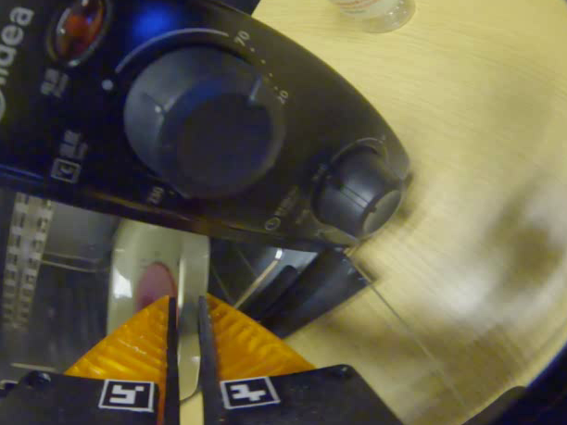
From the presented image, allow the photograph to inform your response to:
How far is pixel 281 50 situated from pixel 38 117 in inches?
2.46

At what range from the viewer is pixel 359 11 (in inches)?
6.73

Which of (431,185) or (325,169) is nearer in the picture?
(325,169)

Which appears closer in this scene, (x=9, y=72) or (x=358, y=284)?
(x=9, y=72)

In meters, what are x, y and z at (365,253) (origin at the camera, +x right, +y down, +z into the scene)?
(0.053, 0.029, 0.181)

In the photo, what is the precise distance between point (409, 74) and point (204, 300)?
20.2 centimetres

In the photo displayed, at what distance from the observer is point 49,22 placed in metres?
0.031

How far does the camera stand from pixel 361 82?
20.1 centimetres

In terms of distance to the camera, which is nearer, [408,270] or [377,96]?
[408,270]

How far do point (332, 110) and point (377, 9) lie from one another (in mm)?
155

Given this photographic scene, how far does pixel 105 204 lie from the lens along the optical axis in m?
0.063

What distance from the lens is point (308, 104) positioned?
0.084 metres

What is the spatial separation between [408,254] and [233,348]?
0.114 metres

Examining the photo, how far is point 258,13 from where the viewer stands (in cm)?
32.6

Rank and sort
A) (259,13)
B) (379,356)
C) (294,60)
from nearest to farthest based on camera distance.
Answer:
(294,60) < (379,356) < (259,13)

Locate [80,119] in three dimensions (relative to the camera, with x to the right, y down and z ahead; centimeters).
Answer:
(-4.1, -2.2, 4.7)

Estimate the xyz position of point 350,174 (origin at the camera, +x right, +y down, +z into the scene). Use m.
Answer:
(0.026, -0.015, 0.109)

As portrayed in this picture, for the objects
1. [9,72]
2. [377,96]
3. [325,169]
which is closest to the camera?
[9,72]

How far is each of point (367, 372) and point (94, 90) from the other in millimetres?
209

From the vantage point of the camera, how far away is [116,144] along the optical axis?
56 mm

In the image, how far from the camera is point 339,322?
0.184 m

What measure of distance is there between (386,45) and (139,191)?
21.9 centimetres

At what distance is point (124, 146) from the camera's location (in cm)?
5.8
